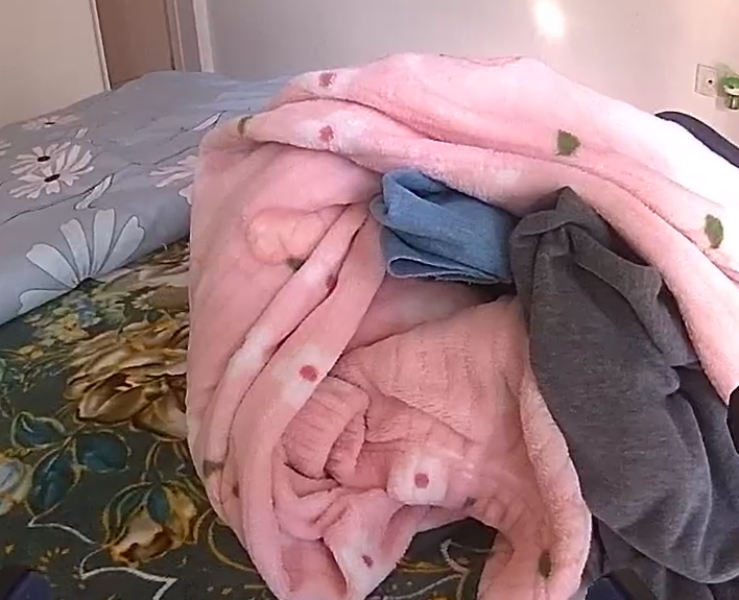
(1) Depth of the pink fleece garment at column 442, row 394 from the viewer? I need it in mm. Return JSON.
Solution: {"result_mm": 318}
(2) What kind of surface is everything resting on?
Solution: It is all resting on a dark green fabric cover with a pattern of large golden-brown flowers and teal leaves.
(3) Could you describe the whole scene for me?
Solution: A fluffy pink fleece with small red and green motifs is heaped up on a dark floral cover, with a folded blue cloth tucked into it and a dark grey garment draped at the right. Behind it on the left is a pale grey-blue cover with white flowers. A plain light wall fills the background, with a bright spot of light near the top.
(4) How far away from the viewer does the grey garment at column 647, row 420 sit? I need it in mm. Return JSON.
Solution: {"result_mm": 265}
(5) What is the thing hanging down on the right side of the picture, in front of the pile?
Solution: A dark grey piece of clothing
